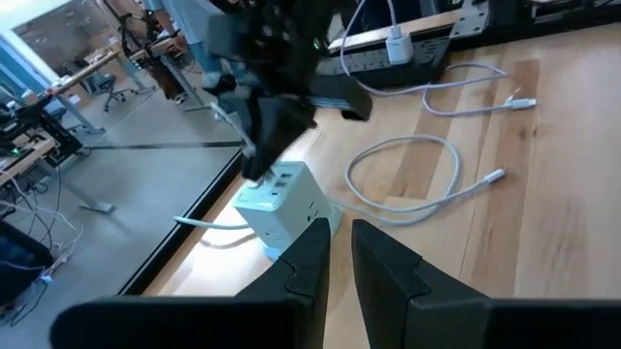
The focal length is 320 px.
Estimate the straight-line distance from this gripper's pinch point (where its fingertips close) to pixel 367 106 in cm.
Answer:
17.1

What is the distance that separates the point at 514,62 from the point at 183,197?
2.38 metres

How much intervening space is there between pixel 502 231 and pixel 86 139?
16.908 ft

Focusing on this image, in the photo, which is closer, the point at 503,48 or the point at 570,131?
the point at 570,131

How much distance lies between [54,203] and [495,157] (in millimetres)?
4025

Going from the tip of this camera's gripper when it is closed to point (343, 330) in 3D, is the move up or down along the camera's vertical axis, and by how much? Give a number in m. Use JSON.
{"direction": "down", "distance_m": 0.112}

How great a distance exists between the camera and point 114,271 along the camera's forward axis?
6.844 ft

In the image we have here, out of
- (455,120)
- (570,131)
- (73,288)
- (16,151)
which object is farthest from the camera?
(16,151)

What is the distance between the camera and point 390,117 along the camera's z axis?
0.46 meters

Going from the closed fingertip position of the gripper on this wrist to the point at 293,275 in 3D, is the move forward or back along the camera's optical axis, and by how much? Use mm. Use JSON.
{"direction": "back", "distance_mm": 45}

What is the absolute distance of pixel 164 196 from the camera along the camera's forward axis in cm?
256.0

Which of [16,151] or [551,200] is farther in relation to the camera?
[16,151]

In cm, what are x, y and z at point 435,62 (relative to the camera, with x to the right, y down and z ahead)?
(18.2, -16.9, 46.3)

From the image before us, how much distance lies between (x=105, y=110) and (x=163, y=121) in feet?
4.15

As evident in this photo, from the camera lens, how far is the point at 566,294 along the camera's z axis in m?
0.22

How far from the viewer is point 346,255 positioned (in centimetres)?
32.2

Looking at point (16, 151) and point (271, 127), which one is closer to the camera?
point (271, 127)

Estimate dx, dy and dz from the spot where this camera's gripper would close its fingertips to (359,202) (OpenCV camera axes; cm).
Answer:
(4.5, 1.0, 25.9)

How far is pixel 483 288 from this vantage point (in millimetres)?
246

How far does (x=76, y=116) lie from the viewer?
405.1 cm

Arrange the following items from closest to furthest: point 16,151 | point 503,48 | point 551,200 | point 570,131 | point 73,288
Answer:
point 551,200 < point 570,131 < point 503,48 < point 73,288 < point 16,151

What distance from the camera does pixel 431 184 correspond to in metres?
0.34

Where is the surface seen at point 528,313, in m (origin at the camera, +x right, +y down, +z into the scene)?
(0.024, 0.015, 0.034)

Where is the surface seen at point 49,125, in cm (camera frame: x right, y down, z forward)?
(-300.9, -58.7, 355.2)

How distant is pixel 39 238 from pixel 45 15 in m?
3.00

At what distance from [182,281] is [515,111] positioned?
1.496 ft

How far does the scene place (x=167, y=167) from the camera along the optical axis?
9.659 feet
